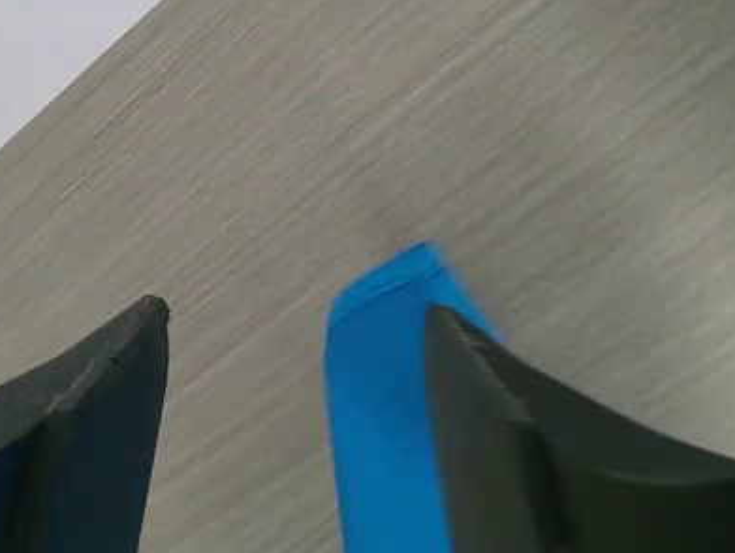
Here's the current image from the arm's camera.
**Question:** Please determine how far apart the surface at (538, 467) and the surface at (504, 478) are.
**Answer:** Around 0.8 centimetres, point to point.

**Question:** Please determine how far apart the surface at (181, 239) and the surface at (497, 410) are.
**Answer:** Around 33.8 centimetres, point to point.

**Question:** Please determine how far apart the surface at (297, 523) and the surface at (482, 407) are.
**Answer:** Around 30.4 centimetres, point to point.

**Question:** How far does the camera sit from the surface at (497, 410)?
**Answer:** About 9.3 centimetres.

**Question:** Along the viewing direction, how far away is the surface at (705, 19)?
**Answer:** Maybe 33.2 centimetres.

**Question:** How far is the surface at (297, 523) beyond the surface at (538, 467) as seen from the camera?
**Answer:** Estimated 30.1 centimetres.

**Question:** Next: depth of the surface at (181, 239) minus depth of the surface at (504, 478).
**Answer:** It's 32.5 centimetres farther away.

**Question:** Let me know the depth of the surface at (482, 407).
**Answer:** Approximately 9.6 centimetres.

